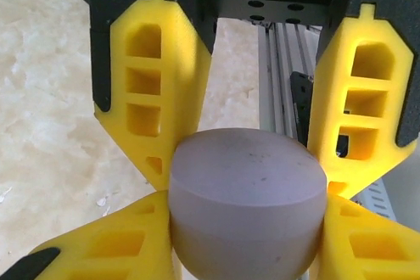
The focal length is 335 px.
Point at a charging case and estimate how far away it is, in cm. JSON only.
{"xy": [249, 227], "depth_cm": 6.8}
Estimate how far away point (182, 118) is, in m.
0.108
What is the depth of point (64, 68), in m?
0.371
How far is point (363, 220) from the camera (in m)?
0.075
